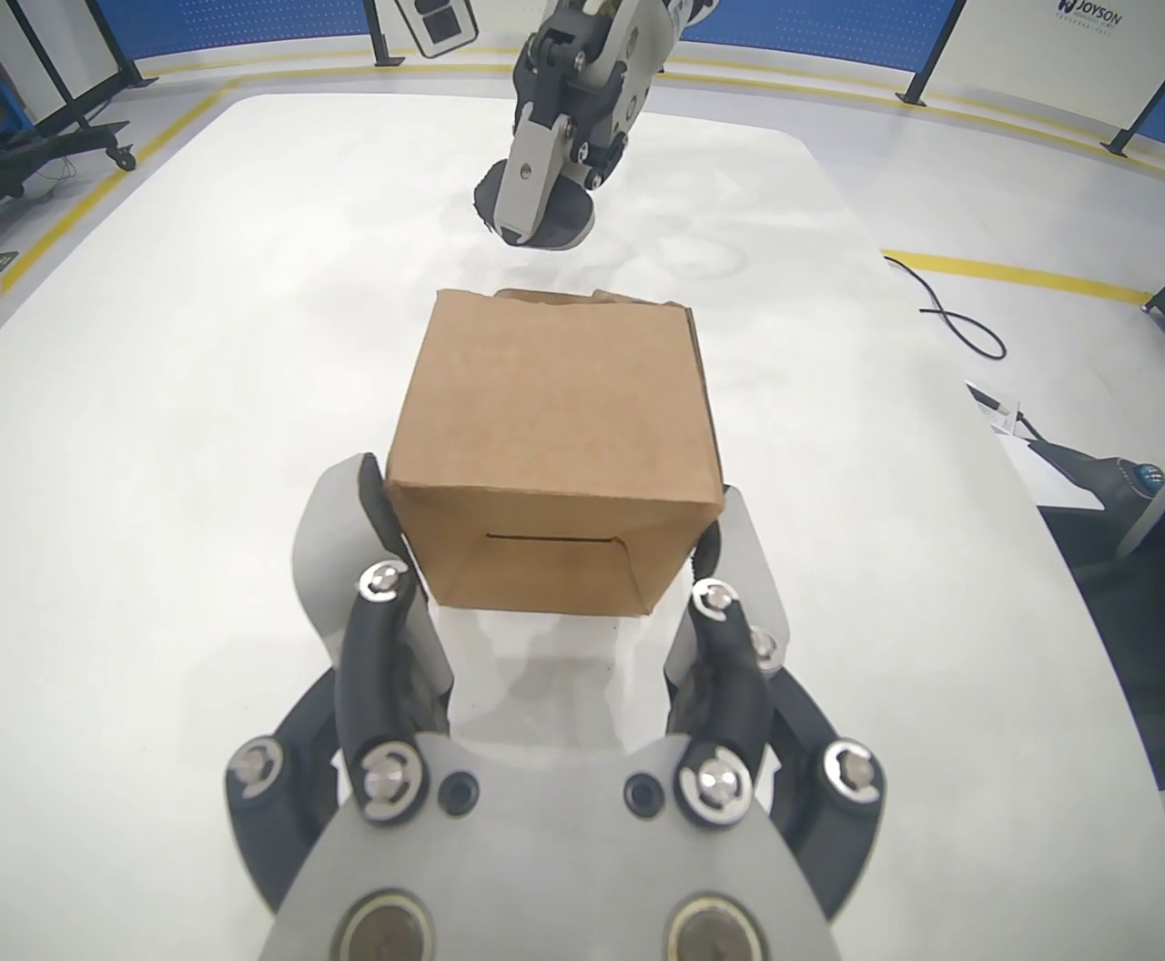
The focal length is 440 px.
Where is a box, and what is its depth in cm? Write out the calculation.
Pixel: (556, 401)
Endpoints: (390, 449), (719, 457)
Apparent size = sqrt((719 - 390)**2 + (457 - 449)**2) = 329 px
Actual size ~ 7.7 cm
Depth = focal length * actual size / apparent size = 440 * 7.7 / 329 = 10.3 cm
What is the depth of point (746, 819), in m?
0.055
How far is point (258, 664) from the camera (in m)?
0.148
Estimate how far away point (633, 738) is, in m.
0.144
